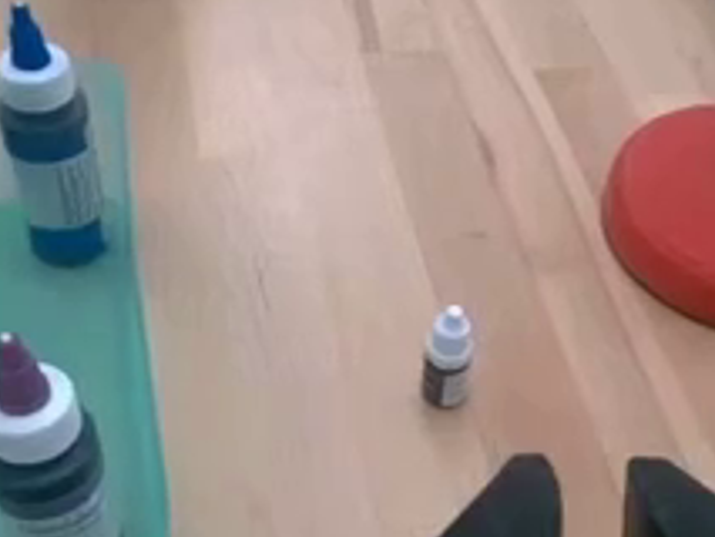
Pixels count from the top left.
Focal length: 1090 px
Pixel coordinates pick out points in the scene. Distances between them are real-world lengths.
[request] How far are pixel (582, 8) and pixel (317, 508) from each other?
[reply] 39.4 cm
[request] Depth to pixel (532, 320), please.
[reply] 47.9 cm
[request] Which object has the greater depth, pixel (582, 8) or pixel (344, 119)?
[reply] Pixel (582, 8)
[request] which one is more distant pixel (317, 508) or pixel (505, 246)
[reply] Pixel (505, 246)
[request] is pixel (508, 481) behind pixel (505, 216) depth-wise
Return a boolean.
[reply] False
